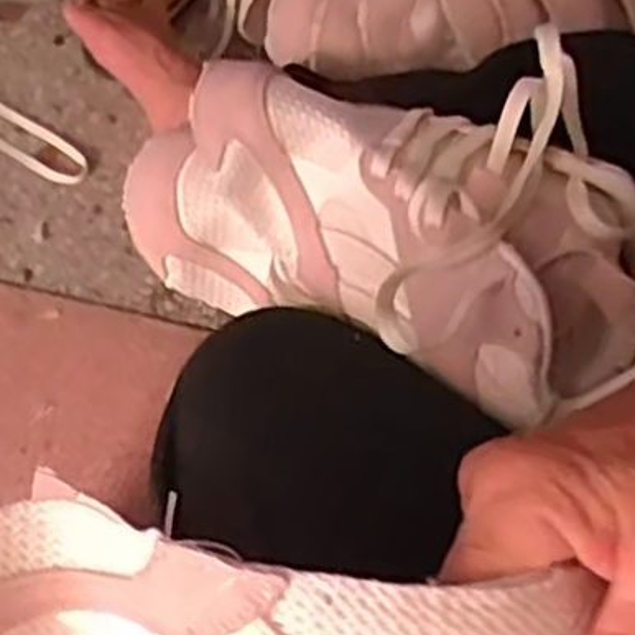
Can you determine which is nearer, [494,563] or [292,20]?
[494,563]

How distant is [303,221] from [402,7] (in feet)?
1.254

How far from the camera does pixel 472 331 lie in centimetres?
44.3

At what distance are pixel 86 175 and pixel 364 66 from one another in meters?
0.245

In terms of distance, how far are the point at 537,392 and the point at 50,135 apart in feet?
1.915

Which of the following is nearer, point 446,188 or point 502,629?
point 502,629

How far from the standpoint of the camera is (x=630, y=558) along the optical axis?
24.5 centimetres

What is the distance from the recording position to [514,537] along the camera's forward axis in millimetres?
246

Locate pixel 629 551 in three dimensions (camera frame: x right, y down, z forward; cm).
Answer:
(6.9, 5.2, 24.5)

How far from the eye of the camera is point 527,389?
44.1 centimetres

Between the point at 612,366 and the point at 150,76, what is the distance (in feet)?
1.614

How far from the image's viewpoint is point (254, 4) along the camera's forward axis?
860 millimetres

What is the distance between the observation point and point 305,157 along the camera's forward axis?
1.520 ft

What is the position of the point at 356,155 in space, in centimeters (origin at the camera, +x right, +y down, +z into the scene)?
(1.5, -6.8, 45.8)

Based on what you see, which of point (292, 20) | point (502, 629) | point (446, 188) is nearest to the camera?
point (502, 629)

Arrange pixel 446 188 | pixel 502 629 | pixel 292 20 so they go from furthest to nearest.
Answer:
pixel 292 20 → pixel 446 188 → pixel 502 629

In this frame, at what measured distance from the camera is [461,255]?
0.432 meters

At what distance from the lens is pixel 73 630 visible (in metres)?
0.284

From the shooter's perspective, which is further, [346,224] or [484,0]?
[484,0]

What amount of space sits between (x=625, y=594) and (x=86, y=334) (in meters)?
0.638

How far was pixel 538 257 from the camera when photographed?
439mm

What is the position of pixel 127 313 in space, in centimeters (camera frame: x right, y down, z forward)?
(-15.0, -0.3, 83.0)

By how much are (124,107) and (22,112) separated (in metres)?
0.089
